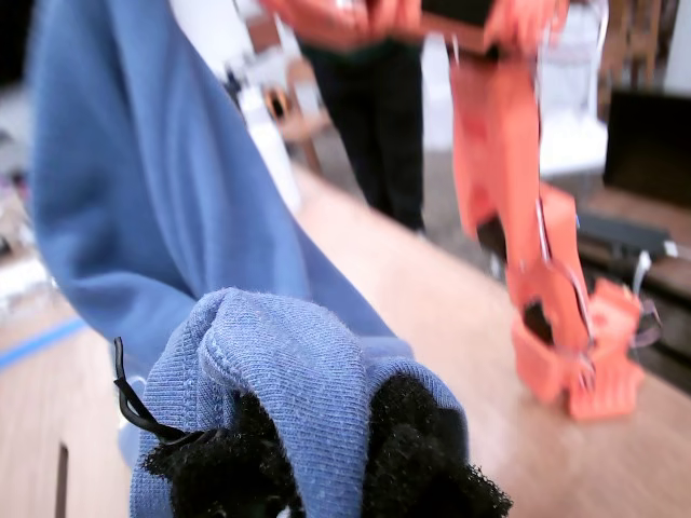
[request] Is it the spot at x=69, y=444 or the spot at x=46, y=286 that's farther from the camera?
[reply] spot at x=46, y=286
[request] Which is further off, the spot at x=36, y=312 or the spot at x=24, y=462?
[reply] spot at x=36, y=312
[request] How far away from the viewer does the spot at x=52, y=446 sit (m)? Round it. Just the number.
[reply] 0.49
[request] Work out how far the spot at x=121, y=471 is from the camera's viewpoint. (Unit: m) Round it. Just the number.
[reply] 0.44
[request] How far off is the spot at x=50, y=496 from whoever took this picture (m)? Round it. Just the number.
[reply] 0.43
